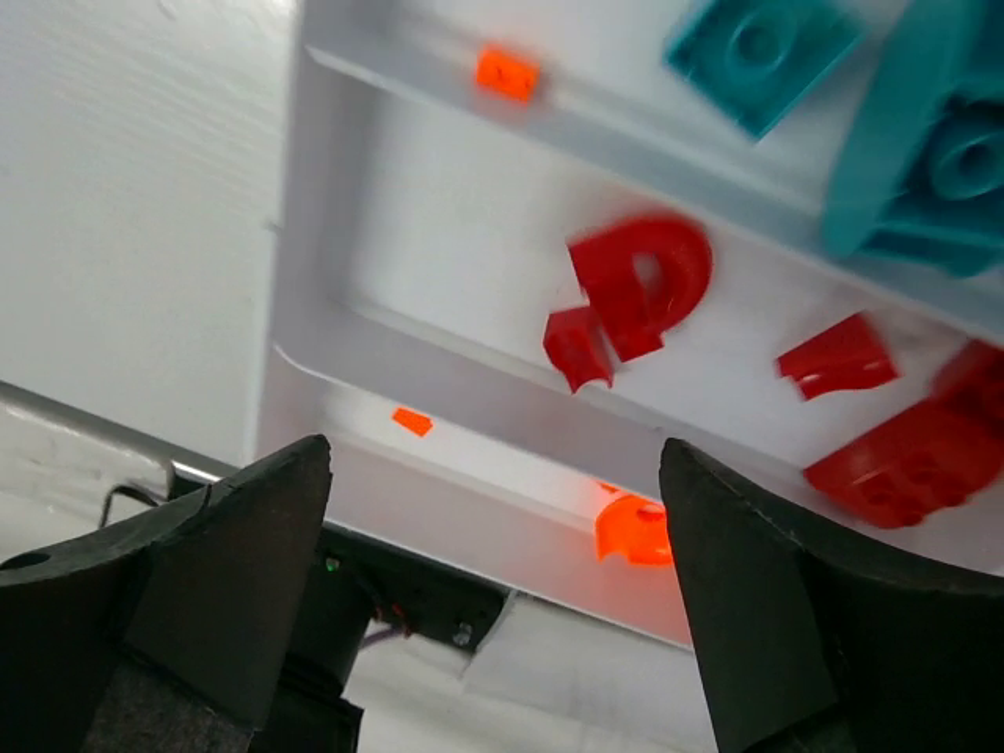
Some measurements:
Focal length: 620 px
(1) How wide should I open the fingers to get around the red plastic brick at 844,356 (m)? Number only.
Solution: 0.020
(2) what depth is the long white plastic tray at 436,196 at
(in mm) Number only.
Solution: 199
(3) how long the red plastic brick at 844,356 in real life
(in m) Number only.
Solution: 0.030
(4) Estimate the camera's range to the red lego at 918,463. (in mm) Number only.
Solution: 210
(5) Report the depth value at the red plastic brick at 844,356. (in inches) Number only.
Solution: 7.8
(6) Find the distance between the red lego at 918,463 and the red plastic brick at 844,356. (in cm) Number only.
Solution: 5.0
